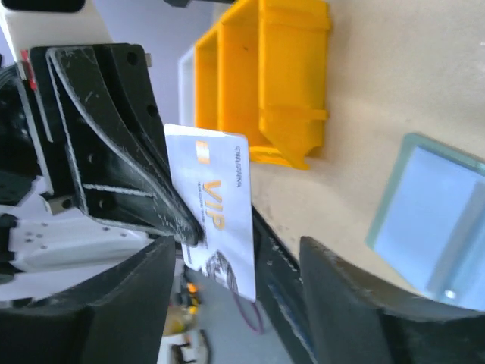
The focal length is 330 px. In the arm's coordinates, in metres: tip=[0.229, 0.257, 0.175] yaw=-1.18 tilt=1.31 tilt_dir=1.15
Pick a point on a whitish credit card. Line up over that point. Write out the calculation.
Whitish credit card: at (214, 205)
Going straight down, the gripper lands at: (468, 225)
Offset right in the image ≈ -0.016 m
Offset up in the image ≈ 0.017 m
Image right, in the arm's axes = (cos(yaw), sin(yaw)) = (cos(-1.18), sin(-1.18)) = (0.381, -0.925)
Image up, in the arm's axes = (-sin(yaw), cos(yaw)) = (0.925, 0.381)
Move = offset right · image right + offset up · image up = -0.016 · (0.381, -0.925) + 0.017 · (0.925, 0.381) = (0.010, 0.021) m
Goal = tip + move = (0.229, 0.257) + (0.010, 0.021) = (0.239, 0.278) m
Length of the move = √(0.010² + 0.021²) = 0.023 m
Lined up already (within 0.02 m)? 0.023 ≥ 0.02, so no
